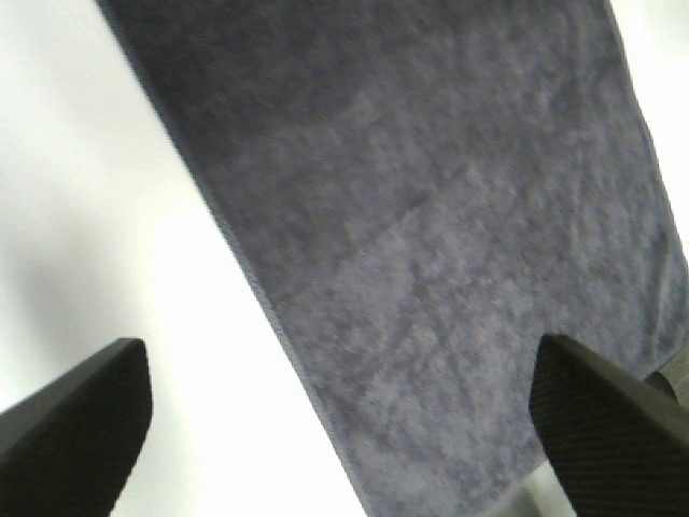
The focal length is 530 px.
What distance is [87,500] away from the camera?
93mm

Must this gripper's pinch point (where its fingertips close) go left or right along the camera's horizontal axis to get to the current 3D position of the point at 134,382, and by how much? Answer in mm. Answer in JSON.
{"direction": "left", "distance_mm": 43}

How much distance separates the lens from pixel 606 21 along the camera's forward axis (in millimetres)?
387

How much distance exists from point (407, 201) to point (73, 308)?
193 millimetres

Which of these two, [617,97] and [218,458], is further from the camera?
[617,97]

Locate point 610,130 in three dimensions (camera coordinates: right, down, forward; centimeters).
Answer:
(19.7, -7.7, 39.4)

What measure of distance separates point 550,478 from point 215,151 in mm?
323

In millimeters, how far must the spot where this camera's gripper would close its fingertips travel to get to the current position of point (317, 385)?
200

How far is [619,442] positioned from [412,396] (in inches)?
10.10

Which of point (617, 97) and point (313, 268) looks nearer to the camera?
point (313, 268)

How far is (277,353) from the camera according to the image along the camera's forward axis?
30.2 centimetres

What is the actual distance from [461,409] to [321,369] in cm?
10.5

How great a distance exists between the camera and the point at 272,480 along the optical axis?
304 millimetres

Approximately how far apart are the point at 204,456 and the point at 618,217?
33.0 centimetres

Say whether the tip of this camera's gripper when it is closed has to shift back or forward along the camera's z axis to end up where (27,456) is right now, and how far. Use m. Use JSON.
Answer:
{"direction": "back", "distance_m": 0.046}

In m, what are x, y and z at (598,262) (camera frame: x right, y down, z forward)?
(0.188, 0.020, 0.394)

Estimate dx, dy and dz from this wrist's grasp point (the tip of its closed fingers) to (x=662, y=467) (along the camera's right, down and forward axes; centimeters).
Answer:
(4.7, 0.2, -4.3)

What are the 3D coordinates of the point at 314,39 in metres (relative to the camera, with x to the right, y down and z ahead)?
(-0.016, -0.111, 0.304)

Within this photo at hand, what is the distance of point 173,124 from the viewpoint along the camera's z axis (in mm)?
276

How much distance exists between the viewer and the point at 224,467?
293mm

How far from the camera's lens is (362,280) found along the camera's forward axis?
32.1 cm

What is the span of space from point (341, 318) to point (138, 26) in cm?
19.1

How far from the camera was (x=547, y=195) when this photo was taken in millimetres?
373

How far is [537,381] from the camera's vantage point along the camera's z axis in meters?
0.120

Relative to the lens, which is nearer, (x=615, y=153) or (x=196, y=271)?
(x=196, y=271)
